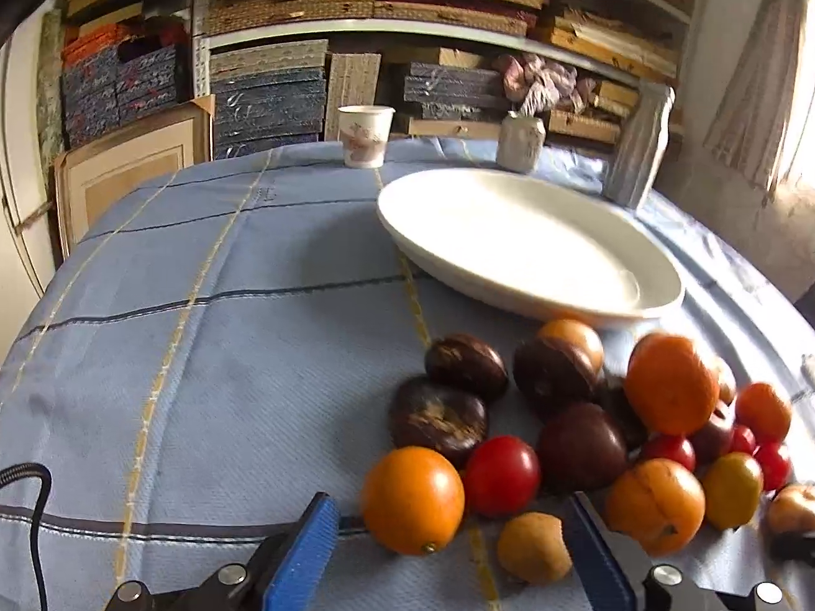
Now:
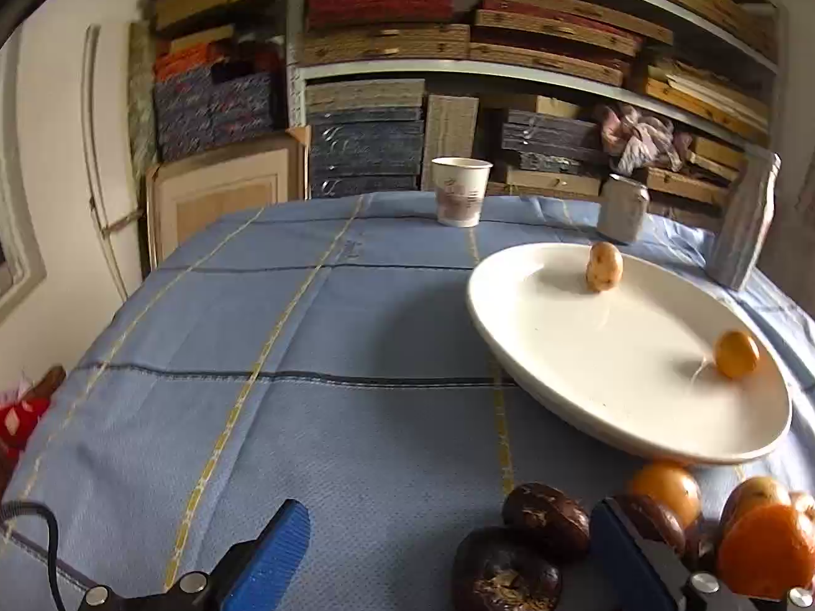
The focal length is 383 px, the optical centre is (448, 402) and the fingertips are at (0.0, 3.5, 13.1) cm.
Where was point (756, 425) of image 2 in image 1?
[650, 293]
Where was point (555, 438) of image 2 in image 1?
[464, 313]
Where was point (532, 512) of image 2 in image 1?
[446, 350]
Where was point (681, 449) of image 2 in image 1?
[581, 306]
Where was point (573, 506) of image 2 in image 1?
[483, 344]
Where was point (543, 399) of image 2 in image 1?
[451, 280]
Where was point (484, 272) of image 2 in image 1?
[390, 190]
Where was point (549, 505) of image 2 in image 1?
[461, 343]
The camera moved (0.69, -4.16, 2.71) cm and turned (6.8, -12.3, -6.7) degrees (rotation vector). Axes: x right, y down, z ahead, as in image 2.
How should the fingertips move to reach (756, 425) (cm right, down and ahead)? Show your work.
Match in image 1: (650, 293)
Lens distortion: too large to triangulate
Depth by eye ≈ 19.5 cm
Right of the camera ≈ 20.7 cm
Down from the camera ≈ 1.5 cm
Offset = (right, down, depth) − fingertips = (20.7, 1.5, 19.5) − (0.0, 3.5, 13.1) = (20.7, -2.0, 6.4) cm
Between the fingers? no
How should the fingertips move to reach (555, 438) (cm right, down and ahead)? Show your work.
Match in image 1: (464, 313)
Lens distortion: small
With the camera's turn undone = (464, 313) rotated by (-6.8, 12.3, 6.7) degrees = (555, 365)
Parallax in y = 365 − 438 = -73 px
Pixels from centre = 365 − 402 = -37 px
Depth = (focal length × move down − pixels from centre × move ahead) ÷ parallax = (383 × (-4.16) − (-37) × 2.71) ÷ (-73) = (-1593.28 − (-100.27)) ÷ (-73) = -1493.01 ÷ (-73) = 20.5 cm
Right of the camera = (x − centre x) × depth ÷ focal length = (555 − 448) × 20.5 ÷ 383 = 5.7 cm
Down from the camera = (y − centre y) × depth ÷ focal length = (438 − 402) × 20.5 ÷ 383 = 1.9 cm
Offset = (right, down, depth) − fingertips = (5.7, 1.9, 20.5) − (0.0, 3.5, 13.1) = (5.7, -1.6, 7.4) cm
Between the fingers? no
